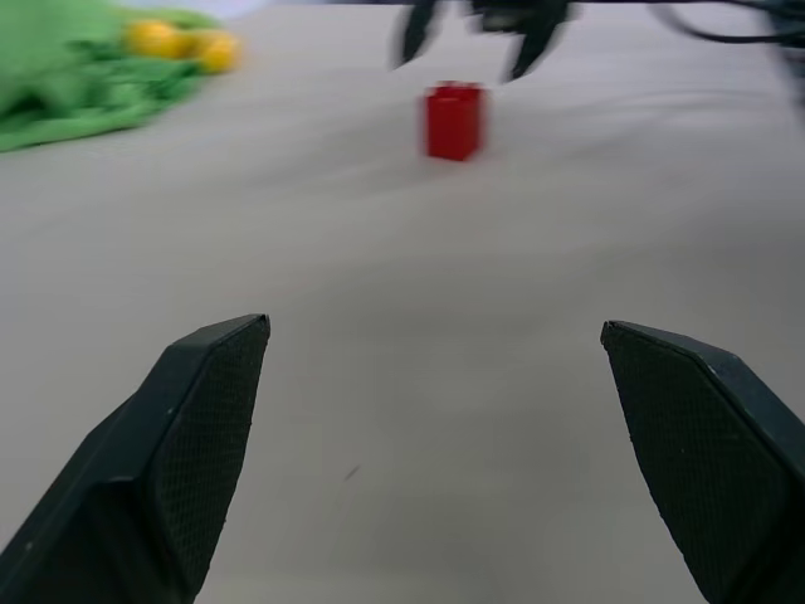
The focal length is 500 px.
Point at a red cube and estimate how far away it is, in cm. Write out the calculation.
Position in the image: (454, 120)
Edges: (454, 83), (454, 160)
Apparent size = 160 - 83 = 77 px
Real size ≈ 4.8 cm
Distance = focal length · real size / apparent size = 500 · 4.8 / 77 = 31.2 cm
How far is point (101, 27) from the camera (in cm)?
43.7
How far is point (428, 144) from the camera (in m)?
0.342
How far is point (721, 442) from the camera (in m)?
0.066
